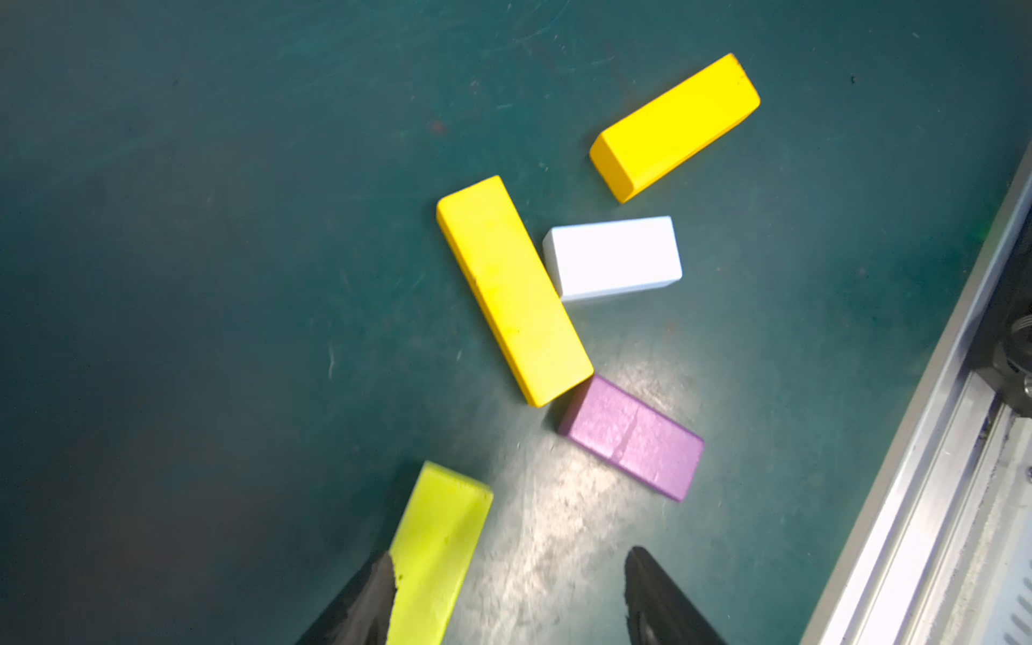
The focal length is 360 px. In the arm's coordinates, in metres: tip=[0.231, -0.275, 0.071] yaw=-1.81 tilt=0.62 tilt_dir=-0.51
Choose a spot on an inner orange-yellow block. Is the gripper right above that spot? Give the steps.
Inner orange-yellow block: pixel (511, 291)
Going straight down, the gripper lands at: (488, 500)
Gap right in the picture ≈ 0.009 m
Gap up in the picture ≈ 0.076 m
Picture right, in the arm's axes = (cos(yaw), sin(yaw)) = (cos(-1.81), sin(-1.81)) = (-0.237, -0.972)
Picture up, in the arm's axes = (-sin(yaw), cos(yaw)) = (0.972, -0.237)
Move = gap right · picture right + gap up · picture up = 0.009 · (-0.237, -0.972) + 0.076 · (0.972, -0.237) = (0.072, -0.027) m
Goal = tip + move = (0.231, -0.275) + (0.072, -0.027) = (0.303, -0.302) m
Distance to move = √(0.072² + (-0.027)²) = 0.077 m
Lined up (within 0.02 m)? 0.077 ≥ 0.02, so no
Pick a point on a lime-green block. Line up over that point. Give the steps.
Lime-green block: pixel (441, 552)
Going straight down, the gripper lands at: (488, 500)
Gap right in the picture ≈ -0.017 m
Gap up in the picture ≈ -0.015 m
Picture right, in the arm's axes = (cos(yaw), sin(yaw)) = (cos(-1.81), sin(-1.81)) = (-0.237, -0.972)
Picture up, in the arm's axes = (-sin(yaw), cos(yaw)) = (0.972, -0.237)
Move = gap right · picture right + gap up · picture up = -0.017 · (-0.237, -0.972) + (-0.015) · (0.972, -0.237) = (-0.011, 0.020) m
Goal = tip + move = (0.231, -0.275) + (-0.011, 0.020) = (0.220, -0.255) m
Distance to move = √((-0.011)² + 0.020²) = 0.023 m
Lined up before the move (within 0.02 m)? 0.023 ≥ 0.02, so no
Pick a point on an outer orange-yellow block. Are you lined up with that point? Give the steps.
Outer orange-yellow block: pixel (676, 124)
Going straight down, the gripper lands at: (488, 500)
Gap right in the picture ≈ 0.088 m
Gap up in the picture ≈ 0.155 m
Picture right, in the arm's axes = (cos(yaw), sin(yaw)) = (cos(-1.81), sin(-1.81)) = (-0.237, -0.972)
Picture up, in the arm's axes = (-sin(yaw), cos(yaw)) = (0.972, -0.237)
Move = gap right · picture right + gap up · picture up = 0.088 · (-0.237, -0.972) + 0.155 · (0.972, -0.237) = (0.130, -0.122) m
Goal = tip + move = (0.231, -0.275) + (0.130, -0.122) = (0.361, -0.397) m
Distance to move = √(0.130² + (-0.122)²) = 0.178 m
Lined up (within 0.02 m)? 0.178 ≥ 0.02, so no
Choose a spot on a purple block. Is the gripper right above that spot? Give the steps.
Purple block: pixel (634, 437)
Going straight down, the gripper lands at: (488, 500)
Gap right in the picture ≈ 0.062 m
Gap up in the picture ≈ 0.020 m
Picture right, in the arm's axes = (cos(yaw), sin(yaw)) = (cos(-1.81), sin(-1.81)) = (-0.237, -0.972)
Picture up, in the arm's axes = (-sin(yaw), cos(yaw)) = (0.972, -0.237)
Move = gap right · picture right + gap up · picture up = 0.062 · (-0.237, -0.972) + 0.020 · (0.972, -0.237) = (0.005, -0.065) m
Goal = tip + move = (0.231, -0.275) + (0.005, -0.065) = (0.236, -0.340) m
Distance to move = √(0.005² + (-0.065)²) = 0.065 m
Lined up (within 0.02 m)? 0.065 ≥ 0.02, so no
